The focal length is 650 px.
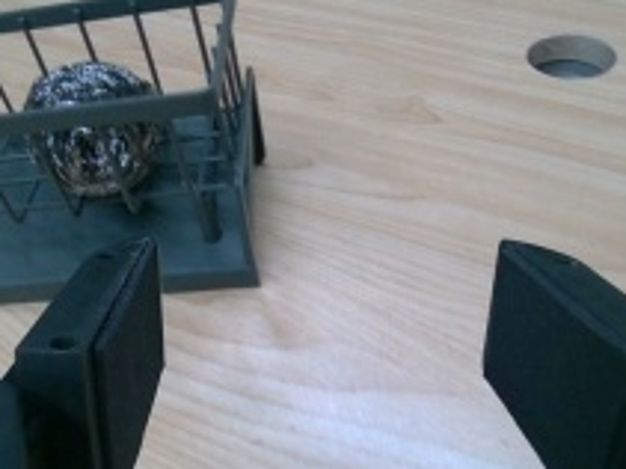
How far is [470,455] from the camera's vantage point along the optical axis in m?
0.230

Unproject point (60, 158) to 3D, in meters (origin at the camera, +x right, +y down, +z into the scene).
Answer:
(-0.104, -0.031, 0.262)

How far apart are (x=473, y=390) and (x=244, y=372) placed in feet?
0.297

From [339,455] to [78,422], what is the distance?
0.588 feet

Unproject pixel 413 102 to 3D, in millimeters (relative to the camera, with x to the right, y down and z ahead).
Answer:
(58, -76, 383)

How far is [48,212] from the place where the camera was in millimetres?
308

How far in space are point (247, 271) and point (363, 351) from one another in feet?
0.207

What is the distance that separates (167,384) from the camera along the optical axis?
0.859 ft

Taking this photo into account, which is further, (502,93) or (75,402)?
(502,93)

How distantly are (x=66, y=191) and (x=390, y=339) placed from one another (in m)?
0.151

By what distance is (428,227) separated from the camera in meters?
0.311

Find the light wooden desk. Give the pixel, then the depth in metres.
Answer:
[538, 206], 0.313 metres

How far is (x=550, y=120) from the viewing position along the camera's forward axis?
35.7cm

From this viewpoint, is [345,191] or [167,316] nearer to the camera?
[167,316]

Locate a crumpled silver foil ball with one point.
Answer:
(93,132)

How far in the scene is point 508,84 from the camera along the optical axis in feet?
1.261

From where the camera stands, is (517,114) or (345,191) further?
(517,114)

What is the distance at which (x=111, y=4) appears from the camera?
290mm

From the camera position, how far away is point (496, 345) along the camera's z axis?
4.00 inches
